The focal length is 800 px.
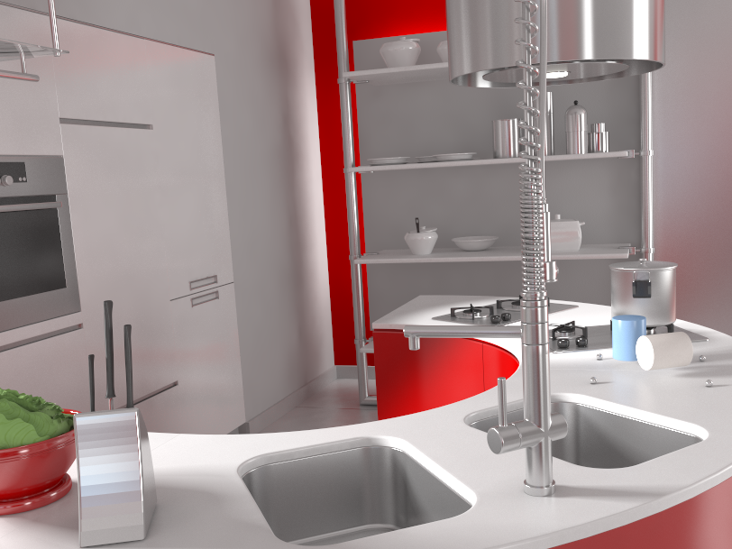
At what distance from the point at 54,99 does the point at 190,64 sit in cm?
101

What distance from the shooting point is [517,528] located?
109cm

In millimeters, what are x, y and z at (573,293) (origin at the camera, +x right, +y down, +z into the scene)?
(1227, 112, 4672)

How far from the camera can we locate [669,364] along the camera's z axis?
5.84 feet

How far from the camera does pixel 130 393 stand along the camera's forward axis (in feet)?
3.94

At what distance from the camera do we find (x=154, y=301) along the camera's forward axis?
3.61 metres

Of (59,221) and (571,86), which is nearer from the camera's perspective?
(59,221)

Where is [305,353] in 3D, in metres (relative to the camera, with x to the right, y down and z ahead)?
(-0.39, 0.51, 5.12)

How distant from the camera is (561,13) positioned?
211cm

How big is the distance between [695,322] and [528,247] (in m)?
3.63

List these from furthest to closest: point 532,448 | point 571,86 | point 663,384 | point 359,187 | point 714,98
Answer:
1. point 359,187
2. point 571,86
3. point 714,98
4. point 663,384
5. point 532,448

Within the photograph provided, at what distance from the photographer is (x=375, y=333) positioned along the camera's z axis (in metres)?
2.73

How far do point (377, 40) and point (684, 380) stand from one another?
3.58 metres

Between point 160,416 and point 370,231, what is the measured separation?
194 cm

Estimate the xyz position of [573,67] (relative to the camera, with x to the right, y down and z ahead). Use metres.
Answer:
(0.60, -0.60, 2.31)

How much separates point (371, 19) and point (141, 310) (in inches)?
104

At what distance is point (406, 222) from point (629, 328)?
3.13 meters

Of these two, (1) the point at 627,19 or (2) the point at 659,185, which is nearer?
(1) the point at 627,19

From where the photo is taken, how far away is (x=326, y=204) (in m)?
5.45

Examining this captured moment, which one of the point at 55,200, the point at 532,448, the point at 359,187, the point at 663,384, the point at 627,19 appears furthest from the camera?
the point at 359,187

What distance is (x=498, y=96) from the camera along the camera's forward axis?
15.3 ft

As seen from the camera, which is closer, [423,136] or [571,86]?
[571,86]

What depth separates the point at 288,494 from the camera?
149cm
